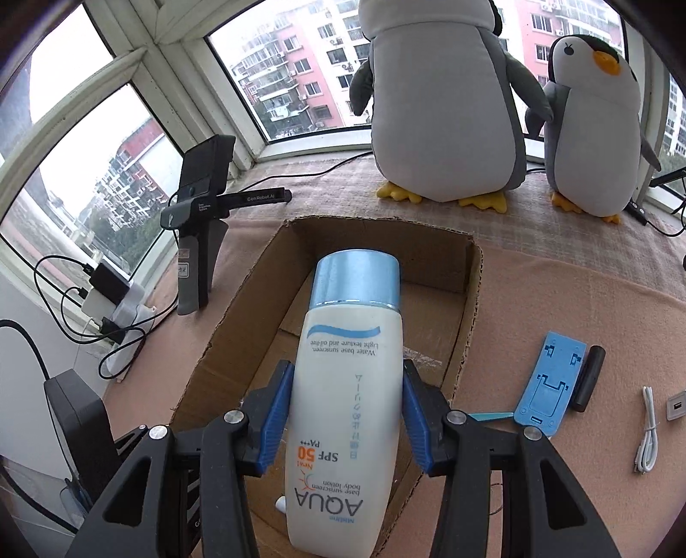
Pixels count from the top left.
[request] distance camera pixel (x=360, y=383)
A) 6.2 inches
B) 3.7 inches
C) 10.4 inches
[reply] B
[request] Find the depth of pixel (x=458, y=320).
A) 7.6 inches
B) 12.1 inches
[reply] A
[request] Estimate the camera's range to pixel (x=249, y=106).
A) 67.1 inches
B) 140.1 inches
C) 15.4 inches
D) 32.2 inches
[reply] C
